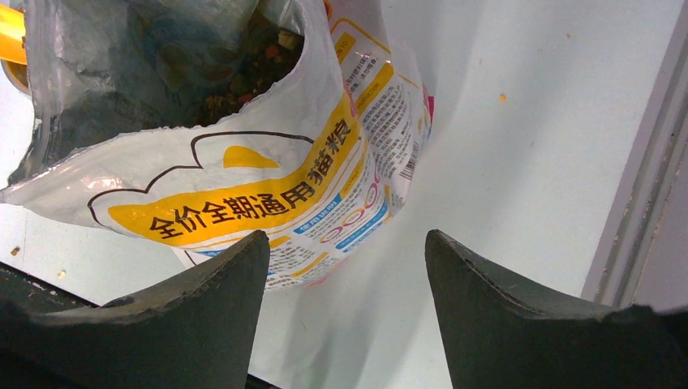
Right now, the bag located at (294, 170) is 36 mm from the gripper tips.
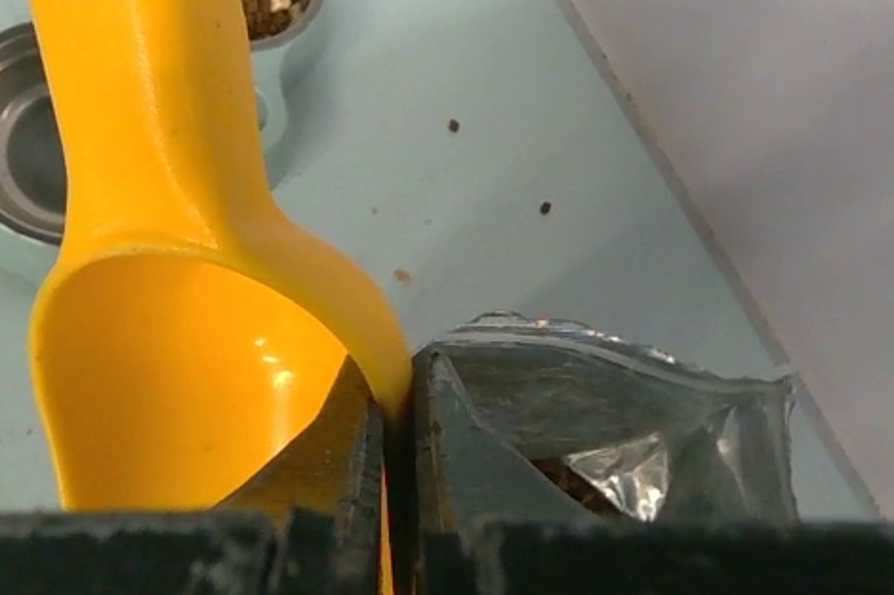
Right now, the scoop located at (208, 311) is 36 mm from the gripper tips.
